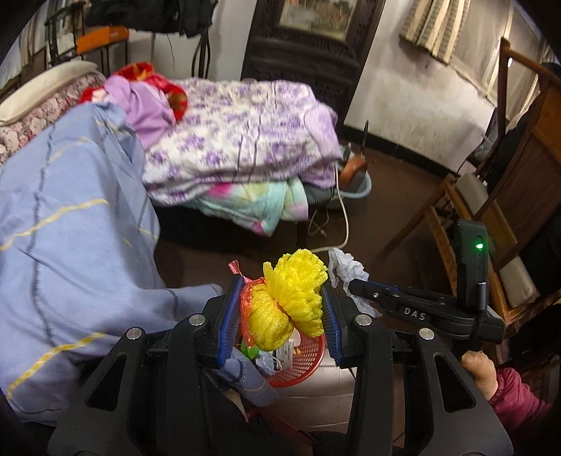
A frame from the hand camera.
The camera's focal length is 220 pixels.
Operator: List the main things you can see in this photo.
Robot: Beds, gripper, crumpled wrapper, basket, cable, wooden furniture, hand
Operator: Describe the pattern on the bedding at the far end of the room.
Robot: It has a purple floral print on a pale background.
Operator: Would you say pixel (232,42) is behind pixel (110,201), depth-wise, from the camera's view? Yes or no?
Robot: yes
Operator: How big is the depth gap between pixel (385,321) and pixel (132,85) in millimeters? A rough figure will do.
Robot: 219 mm
Operator: Between pixel (239,51) and the red trash basket at (305,361), what's closest to the camera?
Robot: the red trash basket at (305,361)
Operator: Along the viewing direction, how far away is pixel (437,105) in millimeters? A rough figure will do.
Robot: 1085 mm
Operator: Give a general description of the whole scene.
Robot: A black two-fingered gripper holds a crumpled yellow and red wrapper above a reddish basket on a dark floor. Beds with patterned and blue covers are on the left and at the back, and wooden furniture stands on the right. A person's hand and pink sleeve are visible at the right edge, next to a black device.
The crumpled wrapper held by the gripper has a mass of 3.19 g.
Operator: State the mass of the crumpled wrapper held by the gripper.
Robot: The crumpled wrapper has a mass of 3.19 g.
